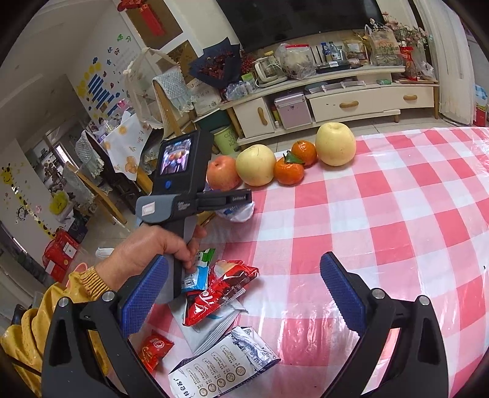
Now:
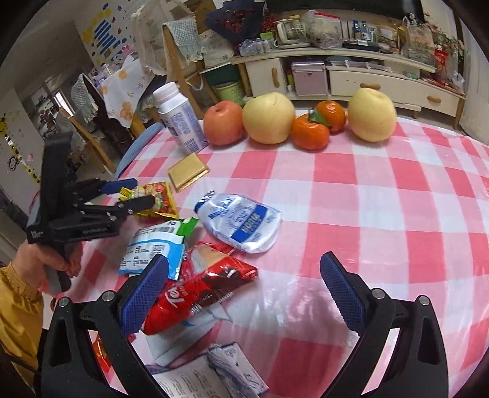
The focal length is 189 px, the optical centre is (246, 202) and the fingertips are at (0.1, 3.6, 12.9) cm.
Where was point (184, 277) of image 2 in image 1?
[211, 284]
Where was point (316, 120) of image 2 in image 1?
[291, 161]
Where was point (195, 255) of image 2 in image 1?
[216, 268]
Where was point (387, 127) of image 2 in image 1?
[348, 151]
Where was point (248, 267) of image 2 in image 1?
[252, 268]
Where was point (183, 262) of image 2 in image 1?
[209, 275]
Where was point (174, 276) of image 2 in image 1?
[205, 287]
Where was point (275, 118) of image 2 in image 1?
[260, 165]
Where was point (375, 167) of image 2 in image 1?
[342, 186]
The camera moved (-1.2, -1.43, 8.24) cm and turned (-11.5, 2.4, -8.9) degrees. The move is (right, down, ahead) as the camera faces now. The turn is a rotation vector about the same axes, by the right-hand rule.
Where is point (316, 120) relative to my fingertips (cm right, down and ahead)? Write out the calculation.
Match in image 1: (291, 161)
Lens distortion: too large to triangulate
Depth ≈ 22.0 cm
Right of the camera ≈ 9.3 cm
Down from the camera ≈ -10.8 cm
From the fingertips = (right, down, depth) − fingertips = (9.3, -10.8, 22.0) − (0.1, 3.6, 12.9) = (9.2, -14.4, 9.1) cm
Would the fingertips close on that exact spot? no
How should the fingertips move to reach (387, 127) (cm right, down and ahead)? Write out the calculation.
Match in image 1: (348, 151)
Lens distortion: too large to triangulate
Depth ≈ 18.8 cm
Right of the camera ≈ 19.4 cm
Down from the camera ≈ -10.3 cm
From the fingertips = (right, down, depth) − fingertips = (19.4, -10.3, 18.8) − (0.1, 3.6, 12.9) = (19.3, -13.9, 5.9) cm
Would the fingertips close on that exact spot? no
